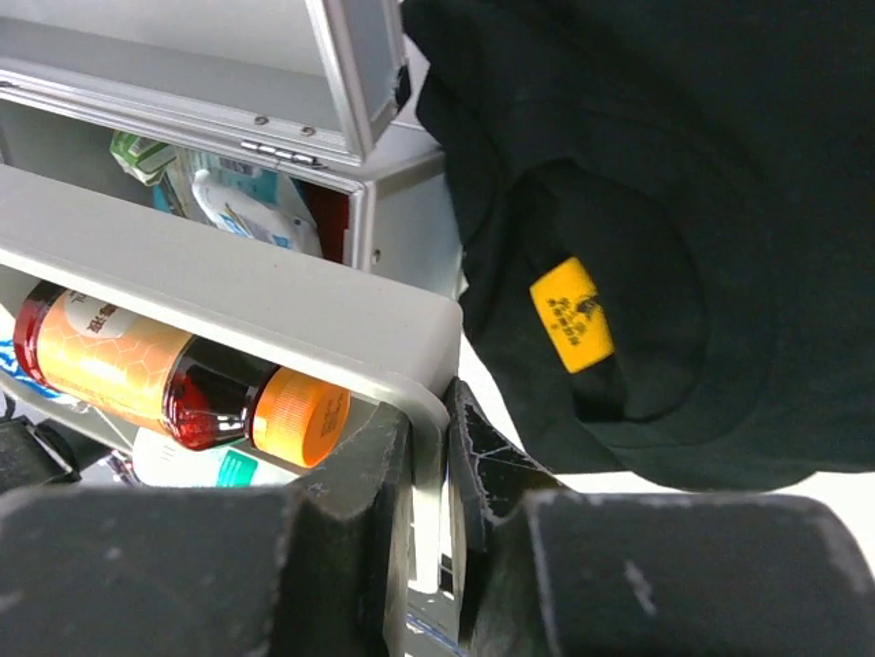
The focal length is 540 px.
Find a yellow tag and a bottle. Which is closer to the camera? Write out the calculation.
Yellow tag: pixel (569, 308), depth: about 24.7 cm
Bottle: pixel (181, 383), depth: about 14.7 cm
Depths: 14.7 < 24.7
Closer: bottle
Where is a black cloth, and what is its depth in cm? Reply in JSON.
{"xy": [681, 144], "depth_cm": 21.4}
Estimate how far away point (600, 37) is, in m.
0.21
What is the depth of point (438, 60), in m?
0.24
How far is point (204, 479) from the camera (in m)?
0.20
